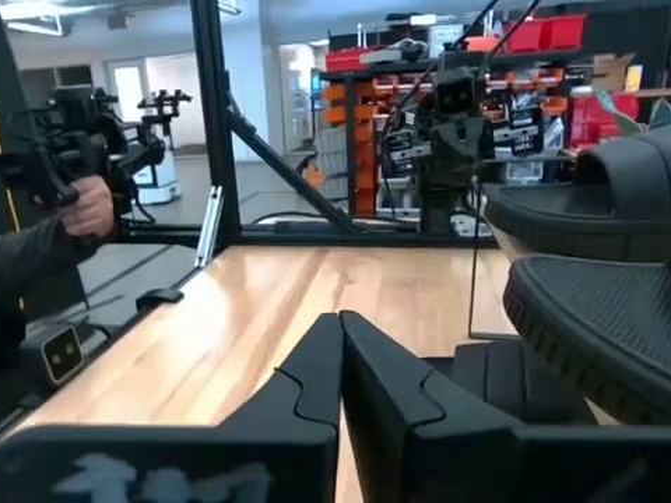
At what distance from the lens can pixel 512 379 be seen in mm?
361

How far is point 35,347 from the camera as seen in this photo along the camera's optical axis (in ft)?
1.266

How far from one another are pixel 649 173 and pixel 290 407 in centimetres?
27.5

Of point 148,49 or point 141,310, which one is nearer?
point 141,310

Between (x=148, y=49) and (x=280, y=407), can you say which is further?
(x=148, y=49)

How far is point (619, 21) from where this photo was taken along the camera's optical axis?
4.160 metres

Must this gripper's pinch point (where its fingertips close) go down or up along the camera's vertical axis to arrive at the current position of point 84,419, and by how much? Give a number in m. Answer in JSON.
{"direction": "down", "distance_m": 0.131}

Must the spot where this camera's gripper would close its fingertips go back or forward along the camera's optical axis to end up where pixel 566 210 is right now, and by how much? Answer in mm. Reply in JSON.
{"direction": "forward", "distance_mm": 206}

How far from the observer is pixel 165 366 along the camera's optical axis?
45.4 cm

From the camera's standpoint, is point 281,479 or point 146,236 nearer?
point 281,479

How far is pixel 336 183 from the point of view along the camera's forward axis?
281.8cm

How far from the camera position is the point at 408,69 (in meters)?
2.235

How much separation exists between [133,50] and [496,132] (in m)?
3.441

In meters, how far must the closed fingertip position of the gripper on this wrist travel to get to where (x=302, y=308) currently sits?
0.468

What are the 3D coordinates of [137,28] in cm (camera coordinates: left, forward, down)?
(181.2, 393.7, -204.3)

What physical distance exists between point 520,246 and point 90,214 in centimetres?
55.8

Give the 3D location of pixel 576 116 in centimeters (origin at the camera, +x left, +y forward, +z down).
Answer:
(-117.4, 231.1, -66.2)

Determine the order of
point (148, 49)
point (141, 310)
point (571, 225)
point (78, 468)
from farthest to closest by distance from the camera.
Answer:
point (148, 49) → point (141, 310) → point (571, 225) → point (78, 468)

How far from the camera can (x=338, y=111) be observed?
2.677 metres

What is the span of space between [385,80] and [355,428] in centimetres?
247.2

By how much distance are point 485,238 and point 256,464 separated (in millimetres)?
746

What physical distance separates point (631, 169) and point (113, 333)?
0.510m

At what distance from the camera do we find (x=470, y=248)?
745mm

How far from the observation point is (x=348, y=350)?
0.085m

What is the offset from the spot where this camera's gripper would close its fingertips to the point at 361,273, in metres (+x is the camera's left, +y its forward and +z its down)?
(-0.036, 0.563, 0.013)

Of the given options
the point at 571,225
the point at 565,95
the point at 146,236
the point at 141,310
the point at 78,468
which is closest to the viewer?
the point at 78,468

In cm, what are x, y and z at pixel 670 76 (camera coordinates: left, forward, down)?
(-288.6, 415.9, -152.2)
